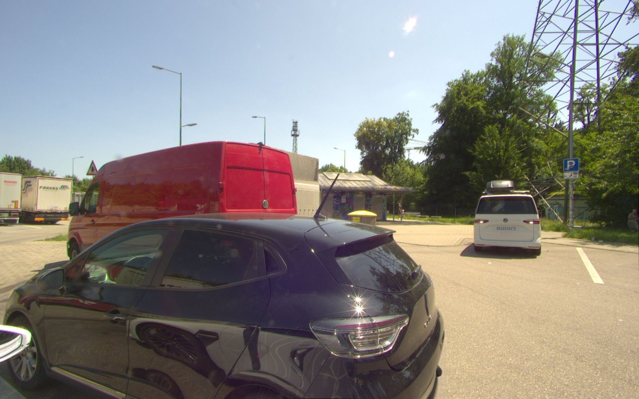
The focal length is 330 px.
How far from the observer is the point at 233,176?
507 centimetres

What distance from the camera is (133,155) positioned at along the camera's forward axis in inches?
259

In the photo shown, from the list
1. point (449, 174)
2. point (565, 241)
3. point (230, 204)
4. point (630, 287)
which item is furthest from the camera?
point (449, 174)

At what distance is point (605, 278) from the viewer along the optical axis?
22.5ft

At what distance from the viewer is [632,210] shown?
947 inches

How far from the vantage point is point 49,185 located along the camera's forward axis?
2774cm

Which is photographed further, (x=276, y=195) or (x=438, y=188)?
(x=438, y=188)

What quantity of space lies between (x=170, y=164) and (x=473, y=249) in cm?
1040

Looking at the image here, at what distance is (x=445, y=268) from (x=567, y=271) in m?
2.71

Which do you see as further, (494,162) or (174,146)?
(494,162)

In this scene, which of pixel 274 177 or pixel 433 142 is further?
pixel 433 142

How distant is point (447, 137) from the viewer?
4879cm

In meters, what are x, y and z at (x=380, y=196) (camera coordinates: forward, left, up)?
(30.34, -5.60, 0.81)

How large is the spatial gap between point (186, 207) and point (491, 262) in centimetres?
788

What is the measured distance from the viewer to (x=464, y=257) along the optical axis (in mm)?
9970

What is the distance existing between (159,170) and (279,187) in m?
2.20

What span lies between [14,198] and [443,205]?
5274cm

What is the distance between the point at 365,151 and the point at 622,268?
61.6 meters

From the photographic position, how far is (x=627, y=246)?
12.2m

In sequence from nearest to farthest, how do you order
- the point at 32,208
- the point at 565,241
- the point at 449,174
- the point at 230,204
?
1. the point at 230,204
2. the point at 565,241
3. the point at 32,208
4. the point at 449,174

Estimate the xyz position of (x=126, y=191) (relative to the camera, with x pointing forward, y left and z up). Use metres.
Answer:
(6.58, 3.90, 0.27)

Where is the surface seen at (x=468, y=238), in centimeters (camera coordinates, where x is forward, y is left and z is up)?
(1575, -718, -152)

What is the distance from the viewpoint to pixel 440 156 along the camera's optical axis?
5015 cm
